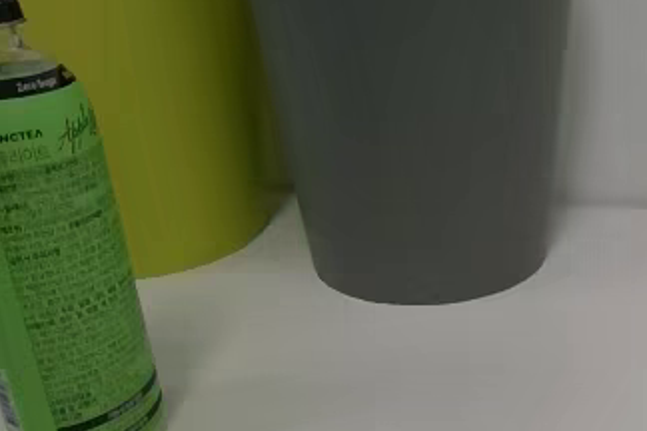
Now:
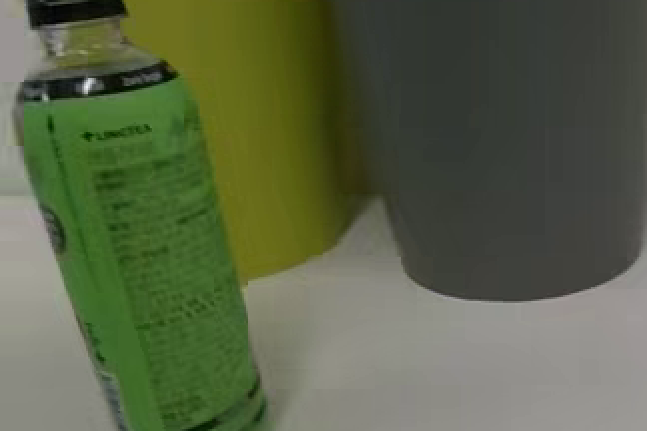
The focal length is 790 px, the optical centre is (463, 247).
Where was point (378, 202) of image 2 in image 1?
[293, 202]
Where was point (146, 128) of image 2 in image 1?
[40, 133]
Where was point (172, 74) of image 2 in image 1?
[69, 80]
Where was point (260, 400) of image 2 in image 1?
[155, 396]
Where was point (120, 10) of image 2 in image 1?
[18, 16]
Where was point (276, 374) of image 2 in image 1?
[177, 370]
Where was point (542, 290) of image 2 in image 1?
[443, 295]
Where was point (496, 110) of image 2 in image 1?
[399, 122]
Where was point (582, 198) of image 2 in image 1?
[482, 208]
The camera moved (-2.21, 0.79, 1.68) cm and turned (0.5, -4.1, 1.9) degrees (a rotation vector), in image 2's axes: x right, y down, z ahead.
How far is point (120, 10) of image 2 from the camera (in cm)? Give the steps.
Match in image 1: (18, 16)
Lens distortion: too large to triangulate
Estimated depth ~ 27.6 cm
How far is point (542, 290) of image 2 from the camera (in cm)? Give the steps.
Match in image 1: (443, 295)
Lens distortion: small
Without the rotation = (443, 295) rotated by (-0.5, 4.1, -1.9) degrees = (501, 302)
Parallax in x = 501 - 542 = -41 px
Pixels from centre = 501 - 463 = 38 px
Depth = (focal length * move right - pixels from centre * move ahead) / parallax = (790 * (-2.21) - 38 * 1.68) / (-41) = (-1745.9 - 63.84) / (-41) = -1809.74 / (-41) = 44.1 cm
